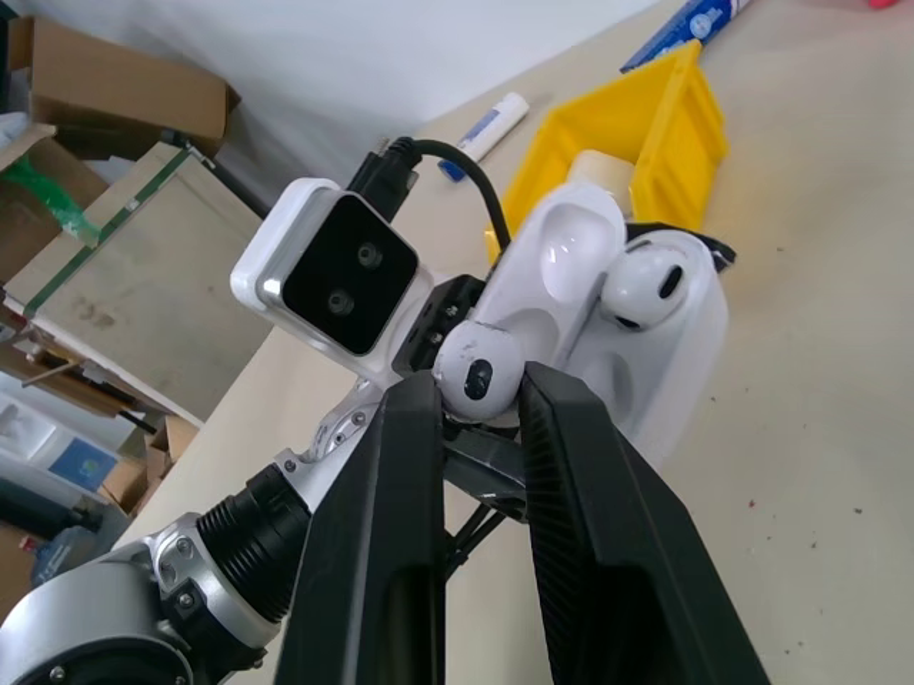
the earbud near (477,370) est. width:
1.6 cm
distance camera to the earbud near (477,370):
9.9 cm
